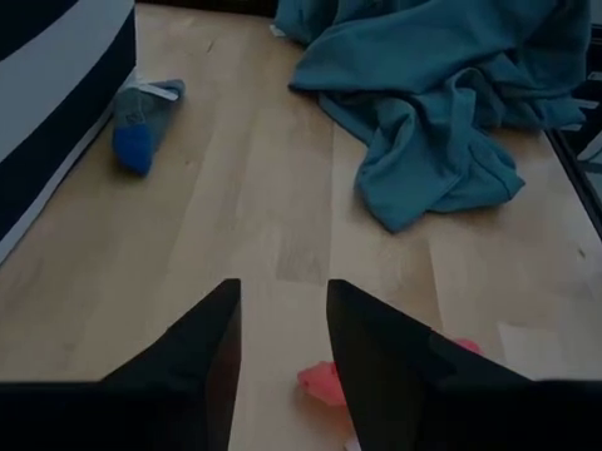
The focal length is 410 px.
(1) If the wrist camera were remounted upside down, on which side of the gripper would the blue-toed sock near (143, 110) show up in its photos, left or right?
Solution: Right
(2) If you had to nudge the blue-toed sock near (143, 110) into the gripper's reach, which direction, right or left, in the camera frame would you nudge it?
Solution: Right
